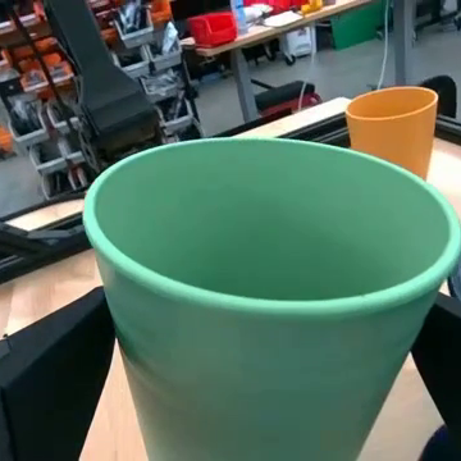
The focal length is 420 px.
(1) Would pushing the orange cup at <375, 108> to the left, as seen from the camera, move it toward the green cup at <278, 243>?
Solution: yes
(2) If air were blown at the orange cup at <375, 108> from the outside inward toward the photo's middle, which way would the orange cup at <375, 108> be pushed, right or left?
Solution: left
